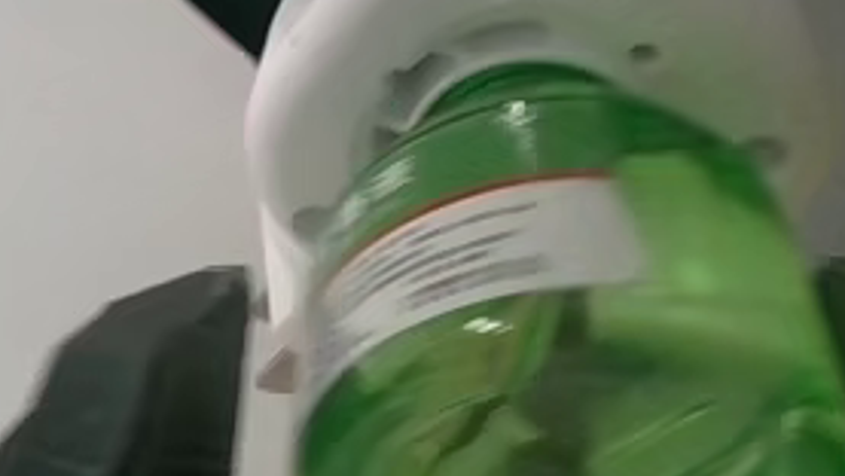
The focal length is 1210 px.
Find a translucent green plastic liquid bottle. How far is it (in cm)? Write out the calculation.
Position in the image: (584, 434)
Opposite edges: (309, 358), (834, 358)
Size in pixels = 834 − 309 = 525 px
Physical size ≈ 3.9 cm
Distance from the camera = focal length × physical size / size in pixels = 1210 × 3.9 / 525 = 9.0 cm
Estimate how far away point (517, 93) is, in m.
0.10
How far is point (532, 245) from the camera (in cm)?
8.8
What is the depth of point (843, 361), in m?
0.09
